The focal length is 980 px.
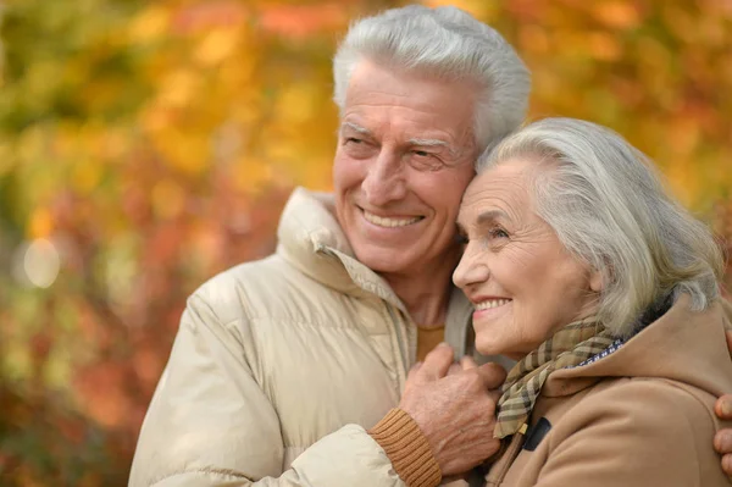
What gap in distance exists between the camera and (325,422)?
2.74m

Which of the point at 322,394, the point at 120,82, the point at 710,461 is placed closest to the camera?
the point at 710,461

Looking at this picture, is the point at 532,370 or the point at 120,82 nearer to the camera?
the point at 532,370

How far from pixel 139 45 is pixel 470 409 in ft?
11.9

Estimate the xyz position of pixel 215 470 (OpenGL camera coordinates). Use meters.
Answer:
(-0.39, -0.59, -2.52)

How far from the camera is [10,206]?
24.5 feet

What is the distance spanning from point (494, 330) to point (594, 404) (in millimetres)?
407

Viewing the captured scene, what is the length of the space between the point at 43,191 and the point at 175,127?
130 cm

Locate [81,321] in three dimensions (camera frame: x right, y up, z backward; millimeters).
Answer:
(-1625, -445, -5570)

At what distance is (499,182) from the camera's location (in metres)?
2.76

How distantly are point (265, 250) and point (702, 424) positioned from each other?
3.30 m

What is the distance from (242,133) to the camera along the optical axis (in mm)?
5863

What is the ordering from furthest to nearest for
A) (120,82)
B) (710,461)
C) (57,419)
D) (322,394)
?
1. (120,82)
2. (57,419)
3. (322,394)
4. (710,461)

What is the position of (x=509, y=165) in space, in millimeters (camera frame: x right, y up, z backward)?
(406, 221, -2764)

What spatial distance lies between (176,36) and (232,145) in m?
0.90

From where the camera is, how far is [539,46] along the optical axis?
4.87m

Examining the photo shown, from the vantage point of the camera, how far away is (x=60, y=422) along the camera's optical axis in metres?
5.03

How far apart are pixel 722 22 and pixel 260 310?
3.13m

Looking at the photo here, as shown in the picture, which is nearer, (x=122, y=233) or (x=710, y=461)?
(x=710, y=461)

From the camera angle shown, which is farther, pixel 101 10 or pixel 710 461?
pixel 101 10

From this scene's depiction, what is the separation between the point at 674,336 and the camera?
242 centimetres

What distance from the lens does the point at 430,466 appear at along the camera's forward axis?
8.51 feet

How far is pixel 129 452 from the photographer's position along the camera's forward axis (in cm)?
498
